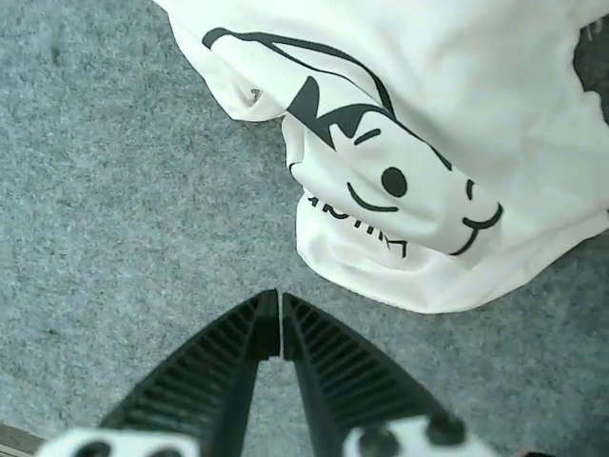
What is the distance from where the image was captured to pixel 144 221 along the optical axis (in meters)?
0.23

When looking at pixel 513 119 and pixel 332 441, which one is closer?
pixel 332 441

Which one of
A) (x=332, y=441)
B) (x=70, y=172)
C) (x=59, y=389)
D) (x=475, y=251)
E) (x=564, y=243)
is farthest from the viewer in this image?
(x=59, y=389)

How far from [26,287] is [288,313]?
21.0 centimetres

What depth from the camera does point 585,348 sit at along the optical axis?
0.675 feet

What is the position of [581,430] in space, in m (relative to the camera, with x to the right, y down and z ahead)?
(0.138, 0.100, 0.211)

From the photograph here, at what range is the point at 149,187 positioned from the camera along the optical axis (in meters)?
0.23

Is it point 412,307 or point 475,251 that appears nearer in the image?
point 475,251

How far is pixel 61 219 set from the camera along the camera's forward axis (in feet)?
0.80

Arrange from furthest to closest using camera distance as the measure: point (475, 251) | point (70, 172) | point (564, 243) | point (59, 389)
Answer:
point (59, 389) → point (70, 172) → point (564, 243) → point (475, 251)

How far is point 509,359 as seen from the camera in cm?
21.3

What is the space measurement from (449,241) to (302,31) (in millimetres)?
93

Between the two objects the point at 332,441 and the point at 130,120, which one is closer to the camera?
the point at 332,441

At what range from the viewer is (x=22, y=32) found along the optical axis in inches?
8.87

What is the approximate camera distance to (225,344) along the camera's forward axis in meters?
0.11

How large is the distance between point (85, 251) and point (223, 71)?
0.439 ft

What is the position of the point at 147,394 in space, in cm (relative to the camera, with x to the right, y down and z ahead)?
(-3.2, 3.4, 8.8)

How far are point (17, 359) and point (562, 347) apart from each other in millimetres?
310

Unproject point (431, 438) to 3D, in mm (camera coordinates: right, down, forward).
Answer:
(22, 36, 74)

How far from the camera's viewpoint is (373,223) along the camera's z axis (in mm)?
149

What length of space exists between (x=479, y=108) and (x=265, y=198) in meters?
0.11

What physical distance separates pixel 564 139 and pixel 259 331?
13.3 cm

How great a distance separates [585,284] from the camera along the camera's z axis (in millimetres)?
201
